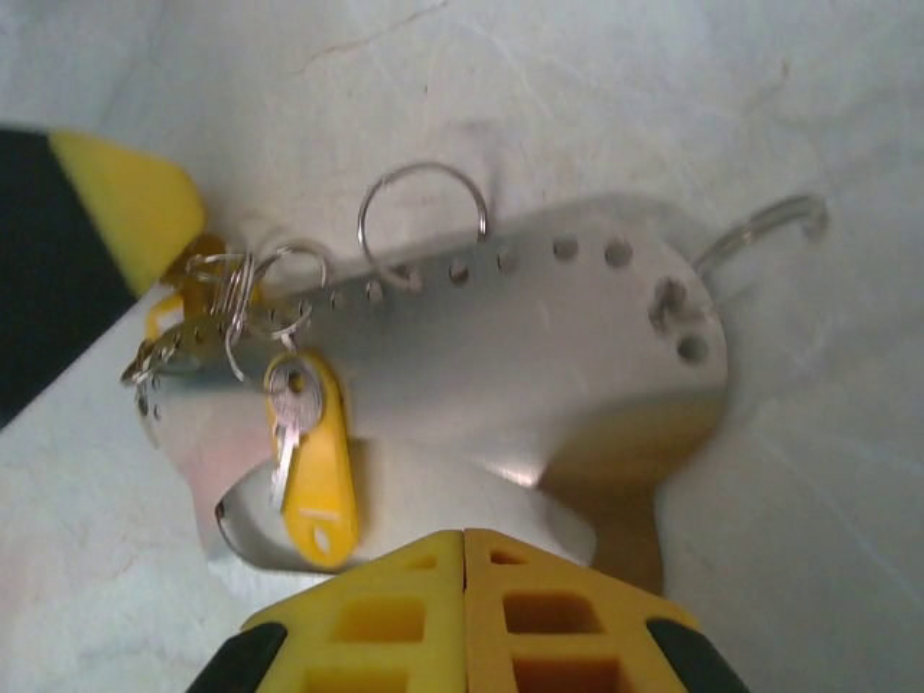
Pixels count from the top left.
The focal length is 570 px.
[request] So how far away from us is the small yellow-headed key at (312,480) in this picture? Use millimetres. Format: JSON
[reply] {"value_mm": 127}
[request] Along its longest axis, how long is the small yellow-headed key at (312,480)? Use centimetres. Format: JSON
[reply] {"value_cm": 5.0}
